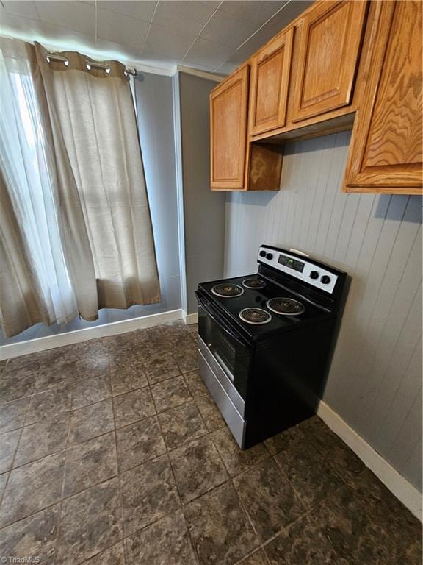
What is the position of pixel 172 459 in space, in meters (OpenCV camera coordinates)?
(-0.23, 1.03, 1.41)

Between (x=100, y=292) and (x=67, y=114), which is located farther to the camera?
(x=100, y=292)

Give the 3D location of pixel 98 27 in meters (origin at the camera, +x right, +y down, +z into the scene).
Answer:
(-0.68, -1.53, 1.45)

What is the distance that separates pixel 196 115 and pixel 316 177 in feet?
4.25

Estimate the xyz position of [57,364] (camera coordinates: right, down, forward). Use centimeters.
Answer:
(-136, 72, 213)

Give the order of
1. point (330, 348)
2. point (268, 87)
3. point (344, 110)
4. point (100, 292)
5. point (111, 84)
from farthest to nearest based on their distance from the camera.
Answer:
point (100, 292) > point (111, 84) > point (330, 348) > point (268, 87) > point (344, 110)

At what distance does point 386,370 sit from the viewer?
123cm

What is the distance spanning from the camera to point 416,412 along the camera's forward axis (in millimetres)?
1125

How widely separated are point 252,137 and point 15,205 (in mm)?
1767

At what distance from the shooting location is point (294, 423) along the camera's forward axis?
1.62 meters

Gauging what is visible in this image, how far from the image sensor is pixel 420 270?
3.41ft

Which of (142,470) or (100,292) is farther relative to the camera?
(100,292)

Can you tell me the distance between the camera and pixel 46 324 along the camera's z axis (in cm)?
216

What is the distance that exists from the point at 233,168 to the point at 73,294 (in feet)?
5.73

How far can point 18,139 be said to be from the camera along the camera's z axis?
1.70m

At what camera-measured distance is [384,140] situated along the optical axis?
818 mm

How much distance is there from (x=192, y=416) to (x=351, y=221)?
1572 mm

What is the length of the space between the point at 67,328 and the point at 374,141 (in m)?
2.64

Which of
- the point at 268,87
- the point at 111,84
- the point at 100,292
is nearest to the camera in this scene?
the point at 268,87

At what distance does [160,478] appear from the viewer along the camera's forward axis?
1318 millimetres

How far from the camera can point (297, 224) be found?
1.64 meters

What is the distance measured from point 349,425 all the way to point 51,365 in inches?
92.3

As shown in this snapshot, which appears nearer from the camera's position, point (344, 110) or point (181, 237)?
point (344, 110)
